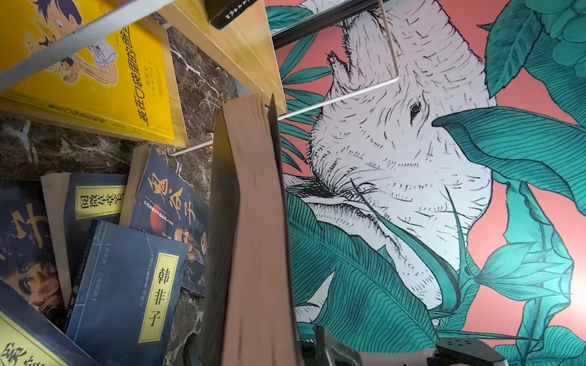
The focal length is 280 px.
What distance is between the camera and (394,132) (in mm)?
839

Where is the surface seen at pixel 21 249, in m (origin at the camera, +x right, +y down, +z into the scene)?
(-0.224, 0.051, 0.202)

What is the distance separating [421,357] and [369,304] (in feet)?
1.36

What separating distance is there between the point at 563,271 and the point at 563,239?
0.07 m

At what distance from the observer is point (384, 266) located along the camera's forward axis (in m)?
0.85

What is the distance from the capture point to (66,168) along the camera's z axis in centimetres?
27.0

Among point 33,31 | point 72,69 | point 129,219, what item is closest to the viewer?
point 33,31

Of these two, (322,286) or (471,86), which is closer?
(471,86)

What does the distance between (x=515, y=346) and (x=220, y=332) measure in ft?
3.25

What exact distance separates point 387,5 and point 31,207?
3.041 ft

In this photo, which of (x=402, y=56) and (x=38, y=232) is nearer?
(x=38, y=232)

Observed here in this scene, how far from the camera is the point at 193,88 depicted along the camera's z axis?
585 millimetres

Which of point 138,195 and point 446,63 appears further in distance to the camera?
point 446,63

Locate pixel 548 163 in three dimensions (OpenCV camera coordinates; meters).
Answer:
(0.600, -0.043, 0.763)

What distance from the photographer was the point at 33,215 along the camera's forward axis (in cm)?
21.7

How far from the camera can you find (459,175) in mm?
805

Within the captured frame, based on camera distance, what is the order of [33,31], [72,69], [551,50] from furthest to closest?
1. [551,50]
2. [72,69]
3. [33,31]

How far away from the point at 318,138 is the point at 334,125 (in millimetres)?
57

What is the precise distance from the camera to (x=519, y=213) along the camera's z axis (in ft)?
2.55

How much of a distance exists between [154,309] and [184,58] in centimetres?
47.8

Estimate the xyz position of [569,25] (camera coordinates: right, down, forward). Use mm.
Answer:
(631, -340, 754)

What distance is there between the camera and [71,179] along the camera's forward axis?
23.2 centimetres

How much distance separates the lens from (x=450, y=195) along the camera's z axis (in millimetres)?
811
